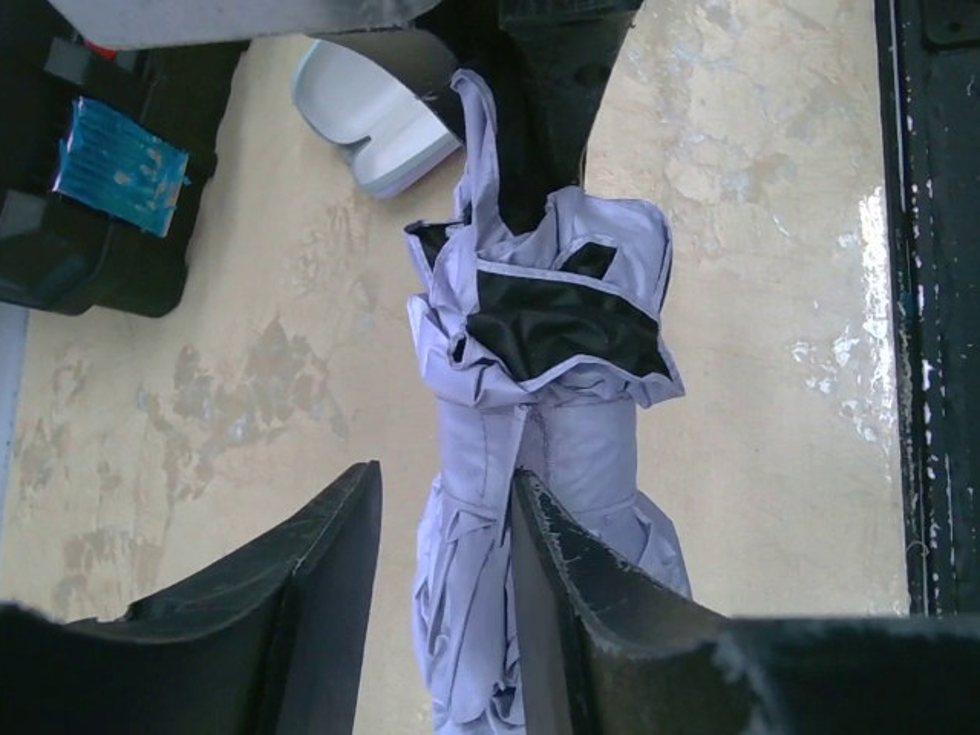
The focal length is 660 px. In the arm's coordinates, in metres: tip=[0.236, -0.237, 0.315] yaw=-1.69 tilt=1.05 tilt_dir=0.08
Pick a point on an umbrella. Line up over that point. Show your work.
Umbrella: at (542, 356)
Where the gripper would land: (472, 480)
Gap right in the image ≈ 0.023 m
Gap up in the image ≈ 0.027 m
Image right, in the arm's axes = (cos(yaw), sin(yaw)) = (cos(-1.69), sin(-1.69)) = (-0.119, -0.993)
Image up, in the arm's axes = (-sin(yaw), cos(yaw)) = (0.993, -0.119)
Move = gap right × image right + gap up × image up = 0.023 × (-0.119, -0.993) + 0.027 × (0.993, -0.119) = (0.024, -0.026) m
Target = tip + move = (0.236, -0.237) + (0.024, -0.026) = (0.260, -0.263) m
Length of the move = √(0.024² + (-0.026)²) = 0.035 m
Lined up to begin with (within 0.02 m)? 0.035 ≥ 0.02, so no
